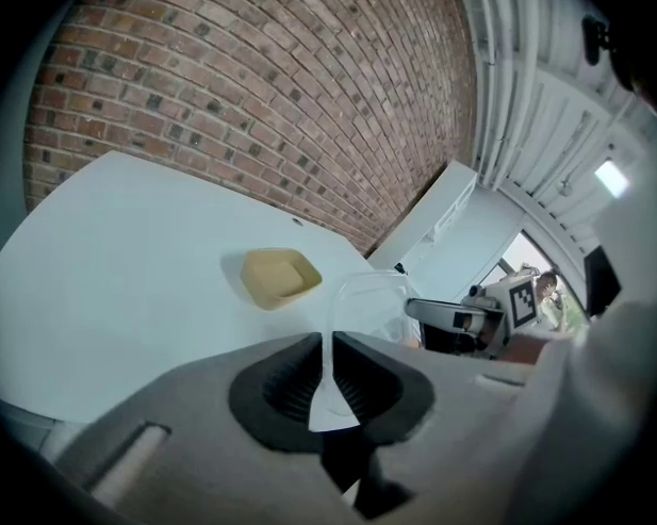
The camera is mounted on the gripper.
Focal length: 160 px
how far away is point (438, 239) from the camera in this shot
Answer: In camera coordinates, point (438, 239) has a depth of 71.5 in.
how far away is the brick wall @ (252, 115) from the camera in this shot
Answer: In camera coordinates, the brick wall @ (252, 115) has a depth of 14.6 in.
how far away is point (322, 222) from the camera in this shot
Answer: In camera coordinates, point (322, 222) has a depth of 36.3 in.
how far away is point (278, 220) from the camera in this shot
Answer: In camera coordinates, point (278, 220) has a depth of 22.8 in.
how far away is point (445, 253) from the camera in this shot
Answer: In camera coordinates, point (445, 253) has a depth of 71.6 in.
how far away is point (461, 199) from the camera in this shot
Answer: In camera coordinates, point (461, 199) has a depth of 44.5 in.
